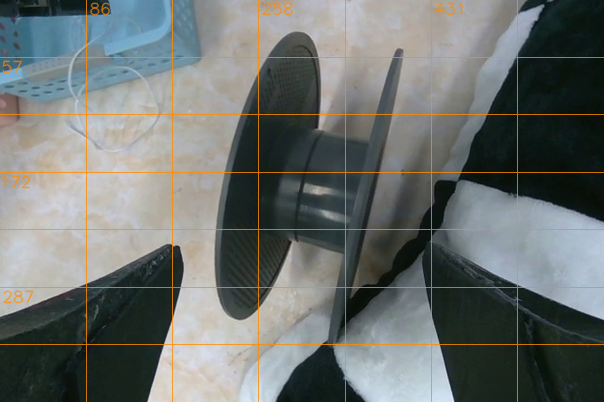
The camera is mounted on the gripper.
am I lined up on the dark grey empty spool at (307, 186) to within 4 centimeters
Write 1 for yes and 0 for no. 0
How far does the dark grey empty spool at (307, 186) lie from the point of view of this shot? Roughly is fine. 24 centimeters
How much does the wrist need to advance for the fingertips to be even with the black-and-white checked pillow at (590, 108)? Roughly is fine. 8 centimeters
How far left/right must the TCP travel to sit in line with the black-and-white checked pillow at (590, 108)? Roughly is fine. right: 15 centimeters
